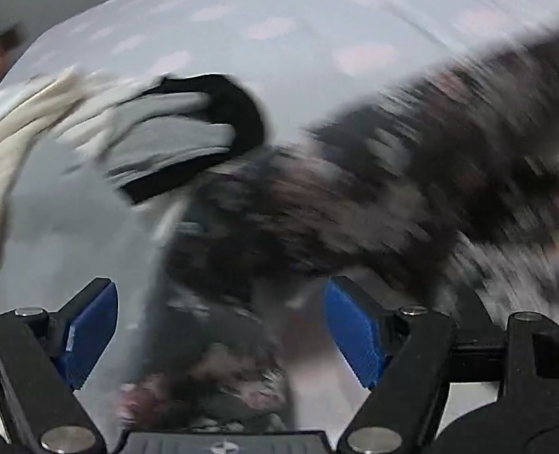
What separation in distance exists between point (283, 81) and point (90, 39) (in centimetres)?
61.4

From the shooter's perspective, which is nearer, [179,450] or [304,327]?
[179,450]

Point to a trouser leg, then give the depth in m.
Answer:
[290,200], 0.248 m

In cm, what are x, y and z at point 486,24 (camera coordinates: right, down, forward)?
(23.5, -21.5, 50.9)

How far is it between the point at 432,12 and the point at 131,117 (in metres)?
0.385

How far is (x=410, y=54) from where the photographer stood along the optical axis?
1.664ft

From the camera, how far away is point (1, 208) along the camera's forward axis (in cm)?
31.2

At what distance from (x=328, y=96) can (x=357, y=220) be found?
0.265 metres

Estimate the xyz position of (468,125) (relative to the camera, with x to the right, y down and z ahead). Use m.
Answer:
(0.105, -0.053, 0.269)

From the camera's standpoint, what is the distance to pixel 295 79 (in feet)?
1.771

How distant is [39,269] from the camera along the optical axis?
0.304 meters

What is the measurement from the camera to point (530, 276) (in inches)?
10.68

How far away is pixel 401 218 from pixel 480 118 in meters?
0.075

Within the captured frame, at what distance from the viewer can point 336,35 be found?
598 millimetres

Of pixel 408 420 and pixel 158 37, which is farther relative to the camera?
pixel 158 37

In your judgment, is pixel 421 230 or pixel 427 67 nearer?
pixel 421 230

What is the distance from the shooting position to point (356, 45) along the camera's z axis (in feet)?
1.844

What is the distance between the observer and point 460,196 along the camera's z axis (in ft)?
0.907
